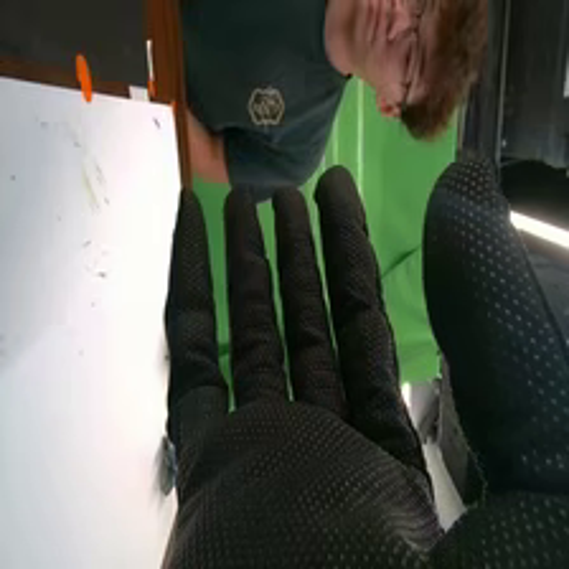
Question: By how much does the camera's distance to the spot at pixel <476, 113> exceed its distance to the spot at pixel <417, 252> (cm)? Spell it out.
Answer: ninety-three centimetres

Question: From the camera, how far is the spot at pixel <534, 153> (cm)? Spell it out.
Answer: one hundred eighty-nine centimetres

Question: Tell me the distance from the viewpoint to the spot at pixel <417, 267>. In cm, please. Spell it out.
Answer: one hundred thirty-nine centimetres

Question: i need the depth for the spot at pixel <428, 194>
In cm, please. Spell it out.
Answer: one hundred thirty-six centimetres

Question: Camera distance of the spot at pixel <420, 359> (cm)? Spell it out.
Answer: one hundred forty-six centimetres

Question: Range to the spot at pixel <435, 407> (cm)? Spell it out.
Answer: three hundred three centimetres

